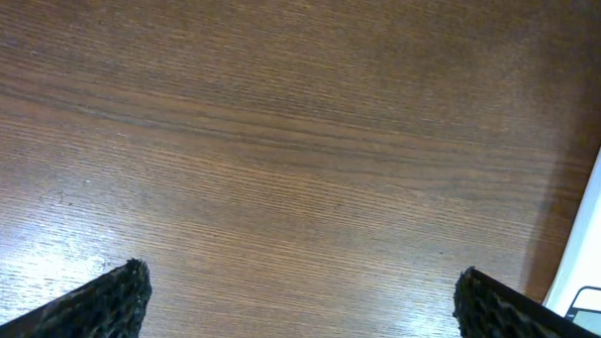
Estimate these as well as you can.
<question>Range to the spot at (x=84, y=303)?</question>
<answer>7.0 centimeters</answer>
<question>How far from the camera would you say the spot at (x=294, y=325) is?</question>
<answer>23.1 centimeters</answer>
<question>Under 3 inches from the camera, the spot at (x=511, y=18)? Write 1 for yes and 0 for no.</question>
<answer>0</answer>
